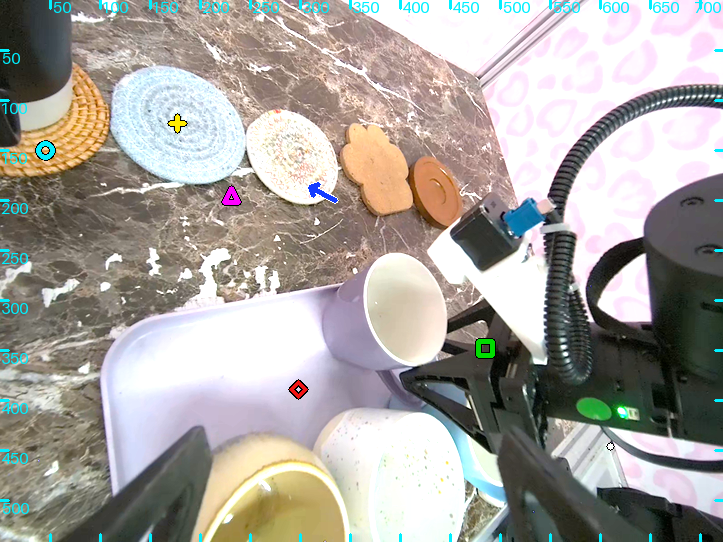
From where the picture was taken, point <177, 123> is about 260 millimetres away.
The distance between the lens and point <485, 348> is 199 millimetres.
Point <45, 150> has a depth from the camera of 202 millimetres.
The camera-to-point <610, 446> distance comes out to 612 millimetres.
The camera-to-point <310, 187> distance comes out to 328 millimetres.
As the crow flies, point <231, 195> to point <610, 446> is 794 millimetres.
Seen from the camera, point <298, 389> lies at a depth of 267 millimetres.
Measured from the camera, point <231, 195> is 279 millimetres away.
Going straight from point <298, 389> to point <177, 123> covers 242 millimetres.
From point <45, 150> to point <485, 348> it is 323 millimetres.
